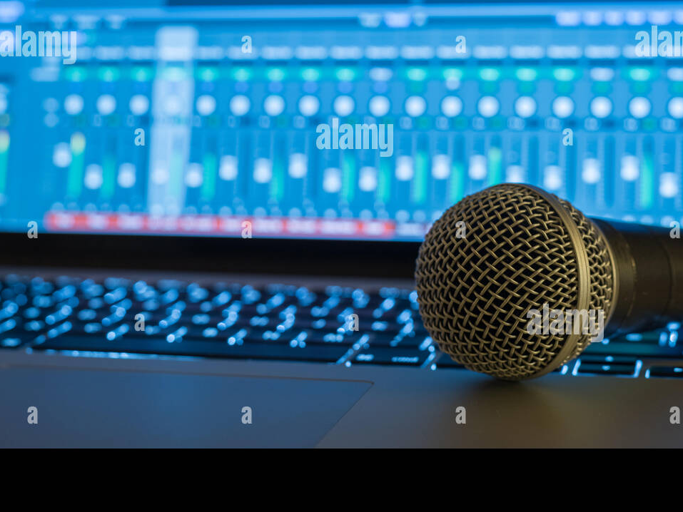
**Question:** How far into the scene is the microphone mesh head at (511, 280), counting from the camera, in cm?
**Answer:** 33.5 centimetres

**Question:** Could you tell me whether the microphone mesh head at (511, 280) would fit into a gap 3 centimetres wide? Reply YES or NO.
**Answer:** NO

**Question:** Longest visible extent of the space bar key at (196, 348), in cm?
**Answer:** 9.1 centimetres

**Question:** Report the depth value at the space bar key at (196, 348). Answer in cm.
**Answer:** 38.5 centimetres

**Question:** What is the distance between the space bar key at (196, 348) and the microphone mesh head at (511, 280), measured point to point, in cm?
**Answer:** 10.3 centimetres

